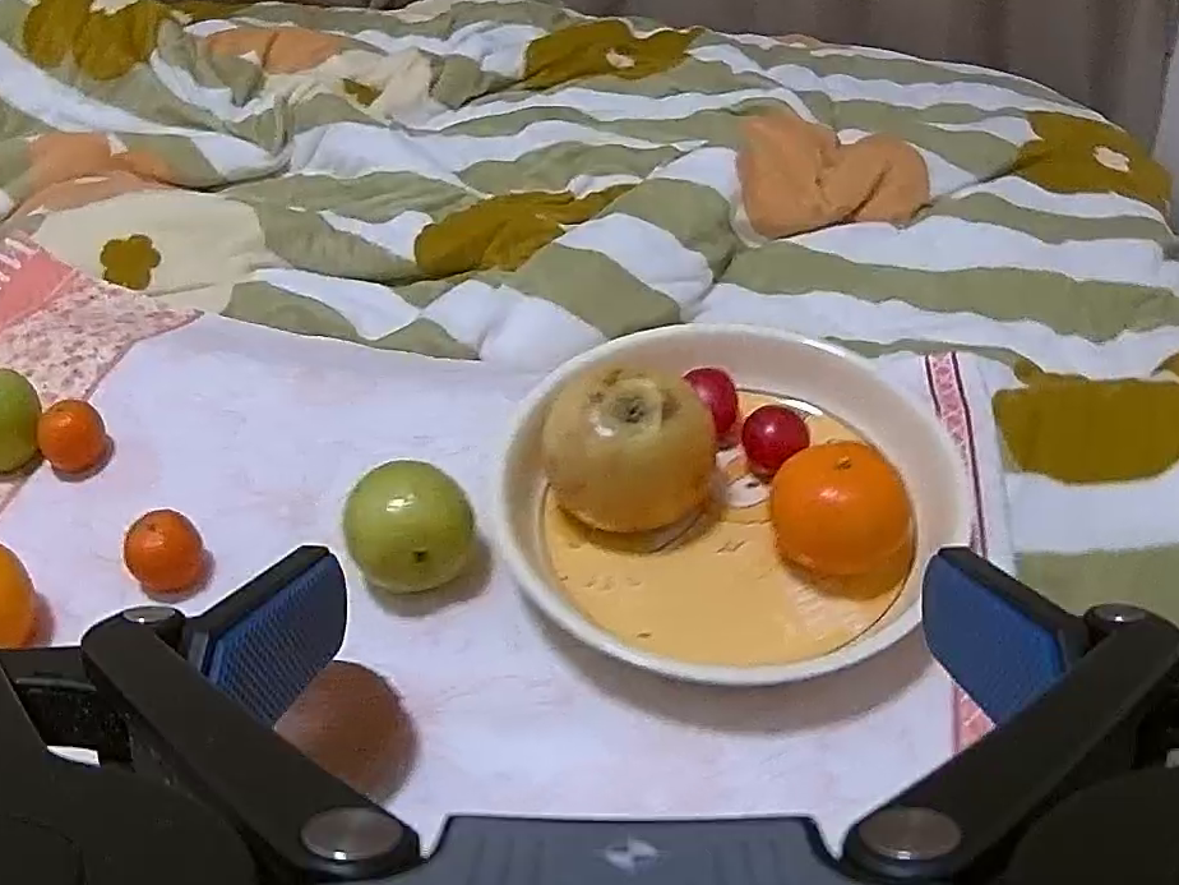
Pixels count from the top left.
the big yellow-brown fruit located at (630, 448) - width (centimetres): 7.1
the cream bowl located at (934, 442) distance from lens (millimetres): 404
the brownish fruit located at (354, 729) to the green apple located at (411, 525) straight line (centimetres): 8.7
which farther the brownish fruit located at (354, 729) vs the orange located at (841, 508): orange
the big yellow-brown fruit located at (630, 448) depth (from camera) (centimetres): 37.0
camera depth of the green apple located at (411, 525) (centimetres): 35.8
